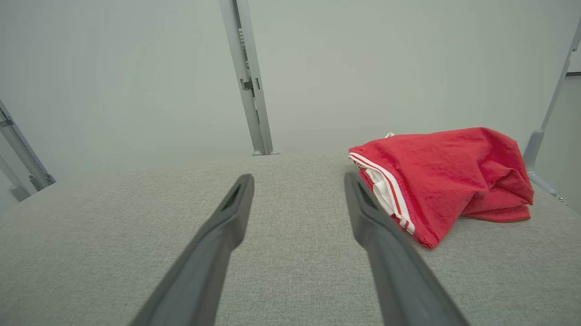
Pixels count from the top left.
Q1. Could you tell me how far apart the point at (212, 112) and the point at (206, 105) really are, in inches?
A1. The distance is about 1.2in.

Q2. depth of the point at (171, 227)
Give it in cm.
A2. Estimated at 33.3cm.

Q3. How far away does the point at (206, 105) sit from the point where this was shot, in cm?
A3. 80.6cm.

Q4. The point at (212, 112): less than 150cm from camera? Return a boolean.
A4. true

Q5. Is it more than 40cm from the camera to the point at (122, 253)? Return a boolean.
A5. false

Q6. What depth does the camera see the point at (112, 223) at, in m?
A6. Approximately 0.361m.

